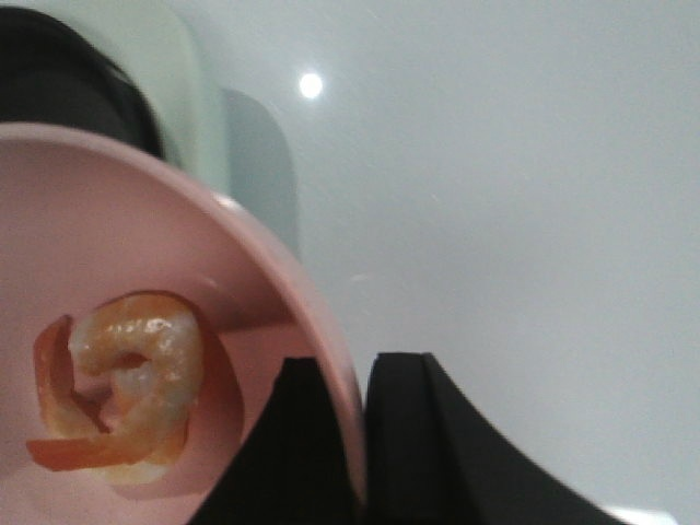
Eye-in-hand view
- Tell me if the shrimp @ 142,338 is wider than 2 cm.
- Yes
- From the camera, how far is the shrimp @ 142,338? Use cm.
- 14.1 cm
